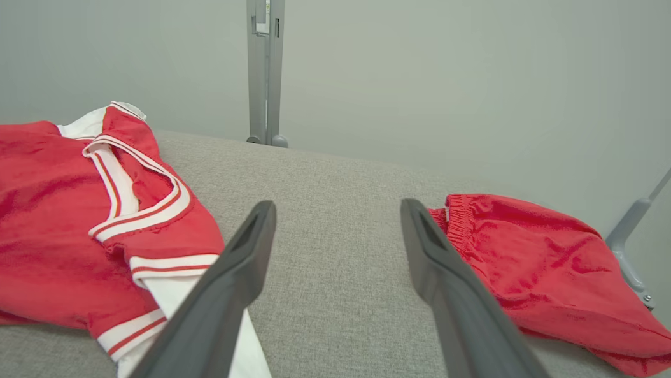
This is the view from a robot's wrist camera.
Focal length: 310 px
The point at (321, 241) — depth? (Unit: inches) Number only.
11.1

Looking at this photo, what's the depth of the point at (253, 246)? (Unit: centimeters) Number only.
8.6

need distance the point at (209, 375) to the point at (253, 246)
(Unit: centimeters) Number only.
3.3

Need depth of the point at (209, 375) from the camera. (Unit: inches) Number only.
2.4

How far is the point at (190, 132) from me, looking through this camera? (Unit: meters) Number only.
0.682

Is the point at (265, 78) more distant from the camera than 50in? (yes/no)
No

